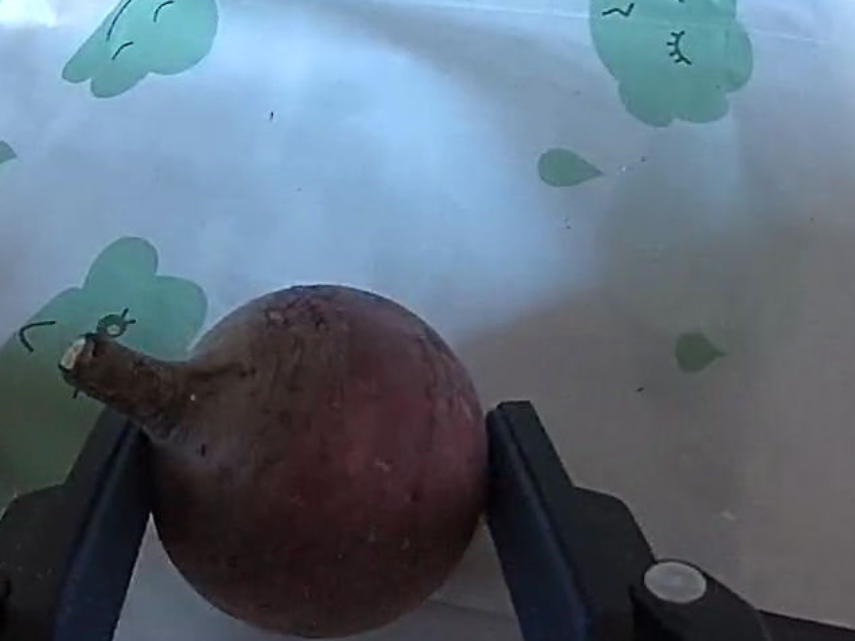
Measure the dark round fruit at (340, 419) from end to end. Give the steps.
True size ≈ 4.5 cm
Edges: (155, 526), (454, 355)
Apparent size = √((454 - 155)² + (526 - 355)²) = 344 px
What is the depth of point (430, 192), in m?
0.176
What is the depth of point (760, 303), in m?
0.141
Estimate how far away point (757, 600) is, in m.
0.105
